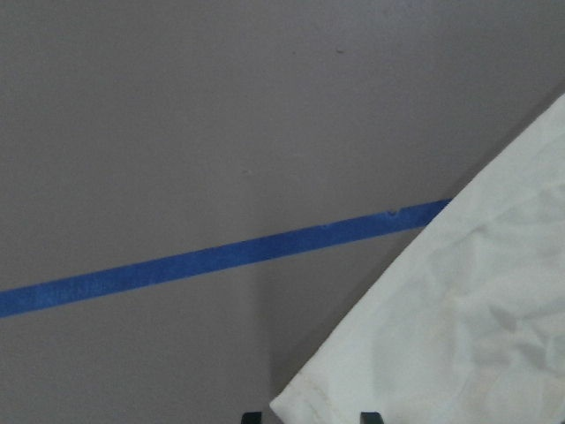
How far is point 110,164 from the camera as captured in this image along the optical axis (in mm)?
167

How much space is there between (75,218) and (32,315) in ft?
0.134

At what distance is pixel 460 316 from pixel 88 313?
0.155 metres

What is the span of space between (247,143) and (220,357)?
9.0 cm

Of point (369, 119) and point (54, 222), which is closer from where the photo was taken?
point (54, 222)

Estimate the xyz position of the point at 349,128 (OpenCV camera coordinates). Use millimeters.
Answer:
(29, -38, 183)

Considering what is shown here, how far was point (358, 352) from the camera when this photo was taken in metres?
0.170

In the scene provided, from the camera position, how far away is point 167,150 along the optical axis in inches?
6.73

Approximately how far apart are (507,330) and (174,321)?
0.471 ft

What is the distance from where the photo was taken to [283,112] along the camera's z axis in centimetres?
17.9

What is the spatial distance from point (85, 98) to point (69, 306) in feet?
0.275

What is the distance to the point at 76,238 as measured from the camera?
0.536ft

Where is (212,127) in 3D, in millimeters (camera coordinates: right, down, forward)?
(-30, -37, 174)

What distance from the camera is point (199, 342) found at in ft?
0.547

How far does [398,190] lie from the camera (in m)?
0.184

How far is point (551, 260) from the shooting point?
187 mm

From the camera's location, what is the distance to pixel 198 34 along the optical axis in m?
0.177

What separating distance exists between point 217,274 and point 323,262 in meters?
0.045

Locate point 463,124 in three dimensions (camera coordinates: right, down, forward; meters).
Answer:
(0.084, -0.042, 0.191)

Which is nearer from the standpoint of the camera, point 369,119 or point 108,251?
point 108,251
